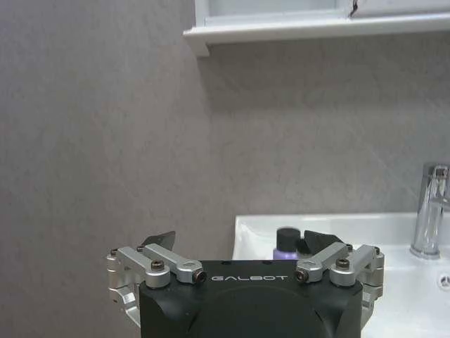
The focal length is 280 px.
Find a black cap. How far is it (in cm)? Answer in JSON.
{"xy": [286, 243], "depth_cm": 38.3}
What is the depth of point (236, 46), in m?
0.61
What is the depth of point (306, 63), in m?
0.60
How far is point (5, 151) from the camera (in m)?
0.69
